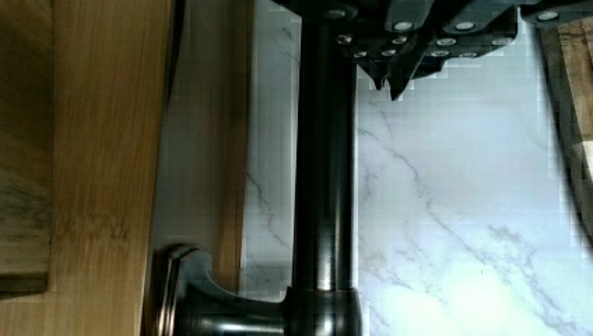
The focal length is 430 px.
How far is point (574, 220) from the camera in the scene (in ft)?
0.727

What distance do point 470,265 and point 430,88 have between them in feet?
0.311

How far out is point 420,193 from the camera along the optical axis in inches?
8.91

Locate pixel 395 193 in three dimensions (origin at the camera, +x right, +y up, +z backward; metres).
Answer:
(0.048, -0.016, -0.227)

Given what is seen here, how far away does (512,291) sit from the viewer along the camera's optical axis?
0.217 m

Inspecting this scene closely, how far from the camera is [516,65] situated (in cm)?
23.6

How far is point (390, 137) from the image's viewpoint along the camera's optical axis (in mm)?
232

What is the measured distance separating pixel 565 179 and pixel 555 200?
1.2cm

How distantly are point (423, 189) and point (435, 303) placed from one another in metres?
0.057

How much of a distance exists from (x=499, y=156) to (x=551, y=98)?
43mm

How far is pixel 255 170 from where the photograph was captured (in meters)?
0.230

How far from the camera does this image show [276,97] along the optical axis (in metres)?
0.236

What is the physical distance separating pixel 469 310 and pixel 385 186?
7.3cm

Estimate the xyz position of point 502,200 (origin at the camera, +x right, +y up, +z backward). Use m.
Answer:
(0.104, -0.019, -0.225)

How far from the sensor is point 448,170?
228 millimetres

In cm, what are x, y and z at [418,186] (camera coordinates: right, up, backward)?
(6.1, -1.2, -22.7)

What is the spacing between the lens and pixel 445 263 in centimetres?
22.0

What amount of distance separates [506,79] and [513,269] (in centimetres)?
10.1
